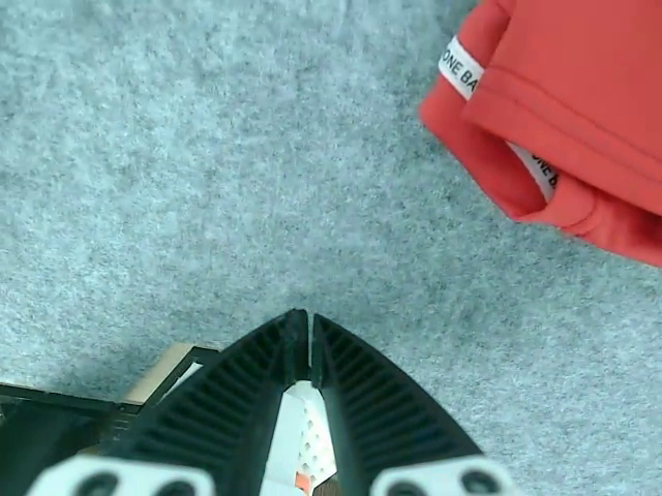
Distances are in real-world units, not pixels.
<question>Give an estimate of the distance between point (472, 470) and point (509, 74). Tell me briefly.</question>
<answer>10.4 cm or so.</answer>
<question>Which of point (509, 74) and point (259, 67) is the camera farther from? Answer in a sentence.</question>
<answer>It would be point (259, 67).</answer>
<question>Please compute the straight-line distance between point (236, 323) and point (200, 173). Tell me briefly.</question>
<answer>approx 8.0 cm</answer>
<question>Quick one: depth of point (236, 323)? Tell me briefly.</question>
<answer>23.5 cm from the camera.</answer>
<question>distance between point (132, 303) and point (259, 67)? Tell me briefly.</question>
<answer>Close to 13.2 cm.</answer>
<question>Where along the depth axis is point (132, 303), counting from the camera? Answer in a sentence.</question>
<answer>It's about 23.4 cm away.</answer>
<question>Depth estimate for point (200, 173), please. Tell me briefly.</question>
<answer>19.8 cm.</answer>
